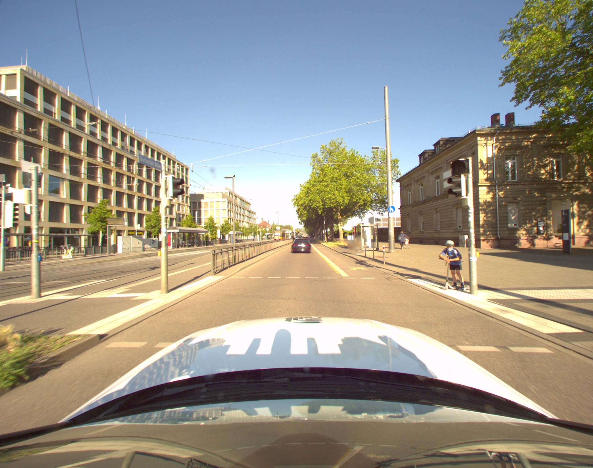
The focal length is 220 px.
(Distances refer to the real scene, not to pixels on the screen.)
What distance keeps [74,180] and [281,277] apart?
45.3 metres

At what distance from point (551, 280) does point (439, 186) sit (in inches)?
832

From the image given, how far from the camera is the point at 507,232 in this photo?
60.2ft

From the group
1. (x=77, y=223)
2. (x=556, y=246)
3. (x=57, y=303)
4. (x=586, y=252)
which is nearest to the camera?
(x=57, y=303)

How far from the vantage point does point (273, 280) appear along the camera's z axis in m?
7.58

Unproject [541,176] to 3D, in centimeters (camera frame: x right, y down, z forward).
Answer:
(2006, -457, 1846)

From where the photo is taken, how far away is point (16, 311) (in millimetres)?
4787

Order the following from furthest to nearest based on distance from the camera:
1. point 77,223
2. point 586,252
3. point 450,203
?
point 77,223 > point 450,203 > point 586,252

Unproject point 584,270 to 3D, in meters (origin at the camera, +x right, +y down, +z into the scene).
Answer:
(10.75, 1.42, 8.39)

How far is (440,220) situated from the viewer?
81.2 ft

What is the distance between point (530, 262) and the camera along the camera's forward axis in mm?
10705

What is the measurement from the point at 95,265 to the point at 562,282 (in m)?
22.9

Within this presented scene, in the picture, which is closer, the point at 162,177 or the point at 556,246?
the point at 162,177

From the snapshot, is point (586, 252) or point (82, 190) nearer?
point (586, 252)

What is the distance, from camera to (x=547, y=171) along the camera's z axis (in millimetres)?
18431

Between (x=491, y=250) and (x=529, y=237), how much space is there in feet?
16.6

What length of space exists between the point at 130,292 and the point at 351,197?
119 ft

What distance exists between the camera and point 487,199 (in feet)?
60.5

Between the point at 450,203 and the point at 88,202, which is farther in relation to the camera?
the point at 88,202

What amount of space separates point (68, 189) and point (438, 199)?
170ft

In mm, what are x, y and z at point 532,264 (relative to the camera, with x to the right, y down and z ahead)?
(10582, 1434, 10146)

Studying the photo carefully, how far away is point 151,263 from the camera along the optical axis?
14.8 meters

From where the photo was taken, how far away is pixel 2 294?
6836mm
